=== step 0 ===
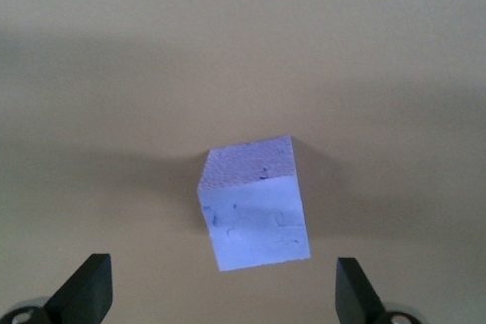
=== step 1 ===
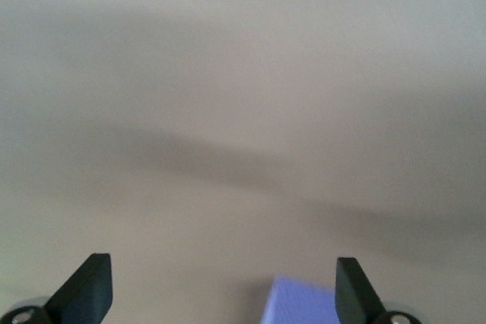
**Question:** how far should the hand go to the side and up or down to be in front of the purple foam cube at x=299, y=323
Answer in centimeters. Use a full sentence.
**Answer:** For the TCP to aim directly at the purple foam cube at x=299, y=323, the required in-plane correction is 4.6 centimetres to the right and 8.1 centimetres down.

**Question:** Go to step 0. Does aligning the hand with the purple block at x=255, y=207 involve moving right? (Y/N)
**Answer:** Y

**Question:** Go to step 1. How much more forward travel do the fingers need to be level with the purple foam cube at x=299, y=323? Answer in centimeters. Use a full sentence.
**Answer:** The approach depth from the fingertips to the purple foam cube at x=299, y=323 is about 9.7 centimetres.

